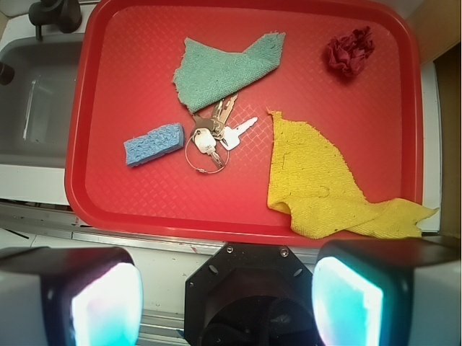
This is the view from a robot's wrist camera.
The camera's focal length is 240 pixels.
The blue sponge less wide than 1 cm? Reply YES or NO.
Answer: NO
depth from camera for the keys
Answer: I'd estimate 27.8 cm.
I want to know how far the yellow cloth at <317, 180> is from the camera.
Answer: Depth: 27.1 cm.
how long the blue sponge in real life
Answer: Estimated 7.3 cm.
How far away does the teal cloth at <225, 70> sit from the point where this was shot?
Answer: I'd say 28.3 cm.
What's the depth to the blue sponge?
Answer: Approximately 27.2 cm.
